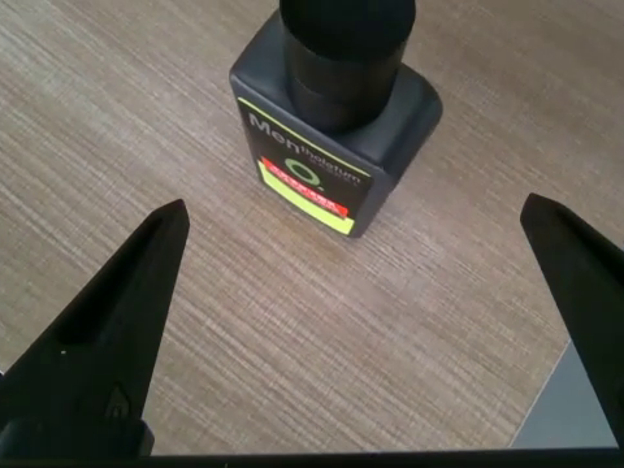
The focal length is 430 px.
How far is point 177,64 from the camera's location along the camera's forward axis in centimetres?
24.4

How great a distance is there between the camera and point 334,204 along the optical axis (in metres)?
0.185

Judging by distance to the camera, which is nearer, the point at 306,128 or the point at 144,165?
the point at 306,128

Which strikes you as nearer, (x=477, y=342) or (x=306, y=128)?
(x=306, y=128)

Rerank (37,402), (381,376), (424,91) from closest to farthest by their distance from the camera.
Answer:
(37,402), (424,91), (381,376)

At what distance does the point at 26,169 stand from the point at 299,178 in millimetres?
156

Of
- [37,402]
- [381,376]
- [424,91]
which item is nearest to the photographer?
[37,402]

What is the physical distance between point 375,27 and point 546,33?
213 mm

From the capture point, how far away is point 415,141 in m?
0.136

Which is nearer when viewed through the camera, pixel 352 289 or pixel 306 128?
pixel 306 128

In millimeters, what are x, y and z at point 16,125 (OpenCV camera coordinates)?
(-162, -60, 234)

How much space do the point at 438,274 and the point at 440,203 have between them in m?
0.040

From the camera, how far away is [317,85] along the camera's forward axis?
11.3cm

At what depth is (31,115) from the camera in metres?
0.236

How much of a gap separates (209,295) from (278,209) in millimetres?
57

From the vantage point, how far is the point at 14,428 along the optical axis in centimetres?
6.1

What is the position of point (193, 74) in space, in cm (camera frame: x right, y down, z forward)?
(-6.8, -9.1, 24.3)

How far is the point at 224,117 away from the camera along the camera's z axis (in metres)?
0.239

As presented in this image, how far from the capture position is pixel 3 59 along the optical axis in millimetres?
242

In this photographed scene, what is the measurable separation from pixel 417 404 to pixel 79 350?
17.7 cm

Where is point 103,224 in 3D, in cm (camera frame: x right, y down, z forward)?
(-10.9, -0.5, 22.4)

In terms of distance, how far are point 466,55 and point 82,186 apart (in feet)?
0.756

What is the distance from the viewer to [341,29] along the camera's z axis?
10.3cm
